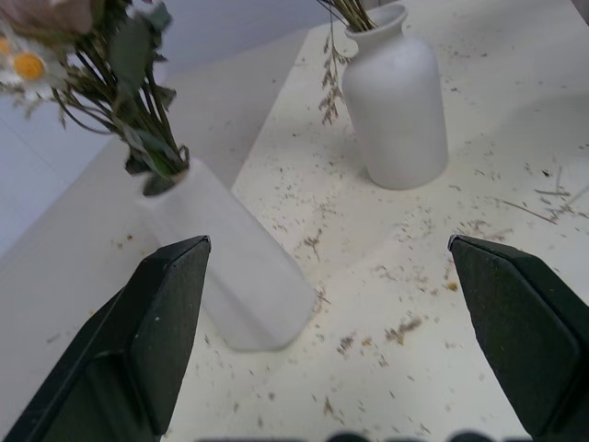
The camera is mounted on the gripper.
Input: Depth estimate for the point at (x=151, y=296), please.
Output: 0.070 metres.
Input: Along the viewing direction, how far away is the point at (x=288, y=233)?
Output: 0.340 metres.
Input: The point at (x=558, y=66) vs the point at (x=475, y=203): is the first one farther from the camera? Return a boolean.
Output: True
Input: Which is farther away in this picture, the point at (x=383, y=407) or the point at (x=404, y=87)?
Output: The point at (x=404, y=87).
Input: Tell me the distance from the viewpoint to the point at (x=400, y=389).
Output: 0.212 metres.
